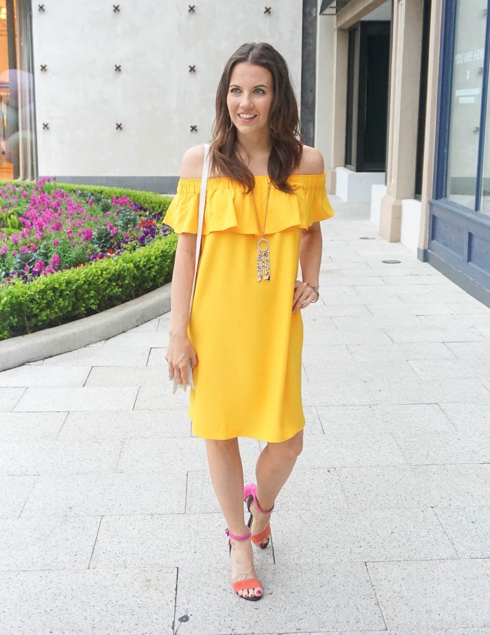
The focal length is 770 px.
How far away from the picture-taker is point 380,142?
1420 cm

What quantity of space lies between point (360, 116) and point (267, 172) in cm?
1247

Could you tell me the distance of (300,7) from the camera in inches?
618

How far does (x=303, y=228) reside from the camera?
2416 millimetres

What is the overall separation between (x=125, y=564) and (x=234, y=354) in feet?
3.11

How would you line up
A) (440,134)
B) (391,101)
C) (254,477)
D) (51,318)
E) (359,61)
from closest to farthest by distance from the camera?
(254,477) → (51,318) → (440,134) → (391,101) → (359,61)

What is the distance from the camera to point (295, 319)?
8.22 ft

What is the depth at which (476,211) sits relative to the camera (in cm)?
728

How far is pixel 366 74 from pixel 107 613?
13.0 meters

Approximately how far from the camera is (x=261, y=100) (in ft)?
7.69

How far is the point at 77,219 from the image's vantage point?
869 centimetres

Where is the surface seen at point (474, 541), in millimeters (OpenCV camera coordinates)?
(877, 854, 2943)

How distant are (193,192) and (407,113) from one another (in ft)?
26.0

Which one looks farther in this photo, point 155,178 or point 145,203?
point 155,178

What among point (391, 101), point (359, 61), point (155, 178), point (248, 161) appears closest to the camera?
point (248, 161)

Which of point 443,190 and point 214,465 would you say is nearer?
point 214,465

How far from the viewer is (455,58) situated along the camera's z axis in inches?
316

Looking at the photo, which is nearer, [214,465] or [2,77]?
[214,465]

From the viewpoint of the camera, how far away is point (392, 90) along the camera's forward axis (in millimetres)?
10367

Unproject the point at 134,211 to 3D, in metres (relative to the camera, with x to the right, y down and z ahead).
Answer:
(-1.42, -1.37, 9.91)

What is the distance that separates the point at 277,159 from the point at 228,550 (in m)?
1.46

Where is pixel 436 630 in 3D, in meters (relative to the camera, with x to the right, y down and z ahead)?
(0.60, 0.98, 2.41)

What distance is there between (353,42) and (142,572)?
13629 millimetres
